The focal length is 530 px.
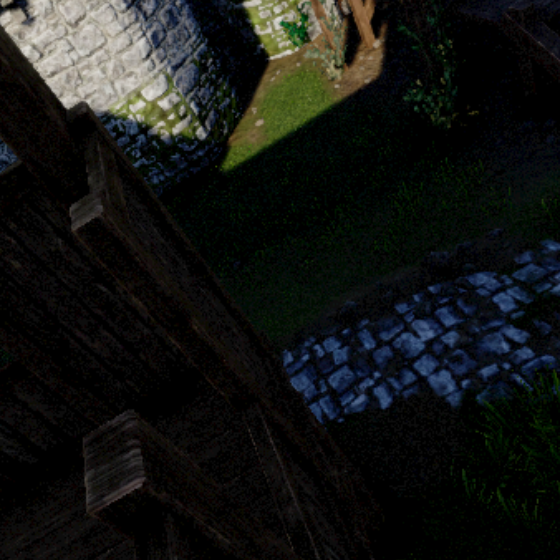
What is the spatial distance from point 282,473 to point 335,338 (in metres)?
5.84

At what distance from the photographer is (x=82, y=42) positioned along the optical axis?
1416cm

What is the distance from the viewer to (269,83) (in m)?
20.2

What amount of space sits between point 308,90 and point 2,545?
17.5 metres

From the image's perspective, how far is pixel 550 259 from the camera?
7.55 metres

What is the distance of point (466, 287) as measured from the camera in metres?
7.61

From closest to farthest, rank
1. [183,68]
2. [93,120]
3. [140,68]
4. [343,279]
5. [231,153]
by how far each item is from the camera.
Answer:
[93,120], [343,279], [140,68], [183,68], [231,153]

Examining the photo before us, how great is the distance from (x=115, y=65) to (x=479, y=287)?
12447mm

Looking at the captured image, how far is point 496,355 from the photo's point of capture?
263 inches

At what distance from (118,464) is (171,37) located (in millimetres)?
17270

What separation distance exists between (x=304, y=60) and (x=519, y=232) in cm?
1443

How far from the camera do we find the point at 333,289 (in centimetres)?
1026

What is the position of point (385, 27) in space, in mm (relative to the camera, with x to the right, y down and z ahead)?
(3735, -9175, 18818)

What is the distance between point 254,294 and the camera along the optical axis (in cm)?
1229

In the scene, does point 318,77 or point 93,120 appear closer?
point 93,120

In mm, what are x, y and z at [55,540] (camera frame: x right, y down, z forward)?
(-1527, 1728, 3639)

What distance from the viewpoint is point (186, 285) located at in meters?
2.57

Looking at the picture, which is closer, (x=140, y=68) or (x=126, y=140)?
(x=140, y=68)

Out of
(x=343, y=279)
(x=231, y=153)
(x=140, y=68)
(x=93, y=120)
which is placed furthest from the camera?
(x=231, y=153)

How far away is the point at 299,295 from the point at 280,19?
14.0 metres

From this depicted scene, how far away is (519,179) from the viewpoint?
10588mm

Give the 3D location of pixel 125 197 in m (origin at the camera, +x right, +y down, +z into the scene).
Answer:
(-0.72, -0.38, 2.34)

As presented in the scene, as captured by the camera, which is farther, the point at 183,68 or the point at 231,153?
the point at 231,153
